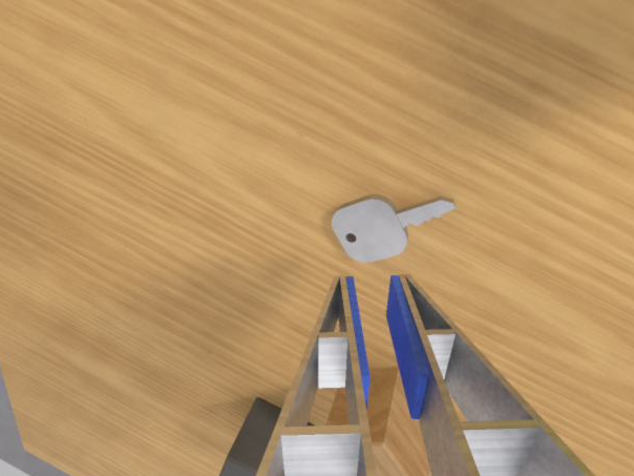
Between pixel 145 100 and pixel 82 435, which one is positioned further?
pixel 82 435

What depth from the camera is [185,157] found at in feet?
0.51

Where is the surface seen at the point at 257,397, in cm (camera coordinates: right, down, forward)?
(-3.4, 9.2, 23.4)

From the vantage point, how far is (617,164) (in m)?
0.11

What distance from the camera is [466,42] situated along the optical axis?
107mm

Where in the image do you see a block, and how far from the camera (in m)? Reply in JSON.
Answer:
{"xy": [389, 431], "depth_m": 0.161}

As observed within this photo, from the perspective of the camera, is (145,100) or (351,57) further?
(145,100)

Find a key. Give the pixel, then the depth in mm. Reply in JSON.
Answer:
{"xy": [381, 225], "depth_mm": 141}

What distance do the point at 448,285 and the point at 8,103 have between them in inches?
7.65

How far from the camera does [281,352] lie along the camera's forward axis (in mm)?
206

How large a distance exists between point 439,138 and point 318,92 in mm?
40

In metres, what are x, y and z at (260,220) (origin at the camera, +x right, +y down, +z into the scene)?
(-0.022, -0.007, 0.162)

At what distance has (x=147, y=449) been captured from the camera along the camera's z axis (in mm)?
337

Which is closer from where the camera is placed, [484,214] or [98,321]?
[484,214]

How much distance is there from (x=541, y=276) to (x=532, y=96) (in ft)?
0.20

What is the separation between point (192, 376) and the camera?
248mm

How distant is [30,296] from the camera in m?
0.26

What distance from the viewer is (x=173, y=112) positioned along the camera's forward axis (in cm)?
14.7

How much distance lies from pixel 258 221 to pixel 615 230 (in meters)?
0.12
